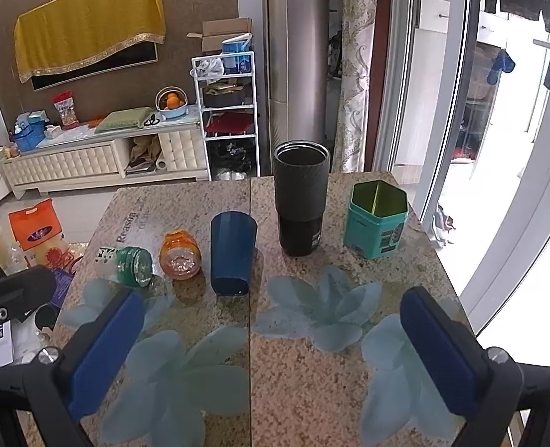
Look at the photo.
Looking through the camera, the spot at pixel (328, 111) is about 1.8 m away.
Relative to the camera, the spot at pixel (18, 119) sits at a depth of 1.7 m.
The estimated depth of the spot at pixel (365, 11) from the camera is 1.1 m.
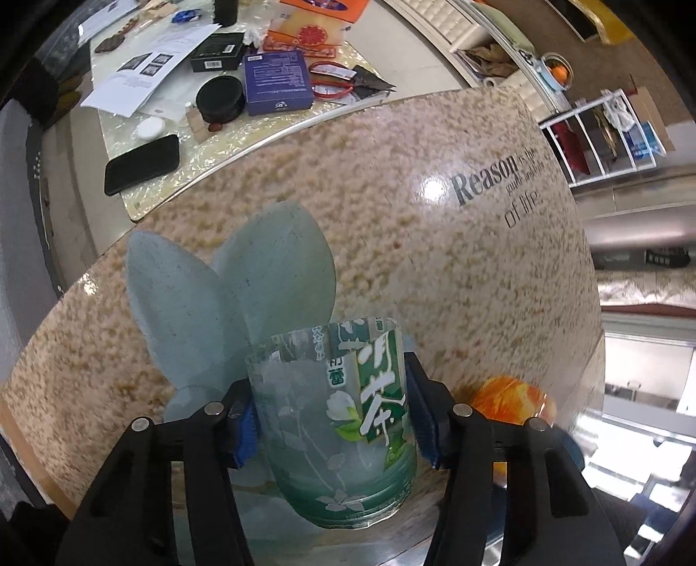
Looking through the camera, the spot at pixel (512, 99) is about 0.2 m away.
Relative to the camera, the spot at pixel (241, 143) sits at a depth of 0.4 m.
The estimated depth of the spot at pixel (129, 245) from the camera is 0.1 m.
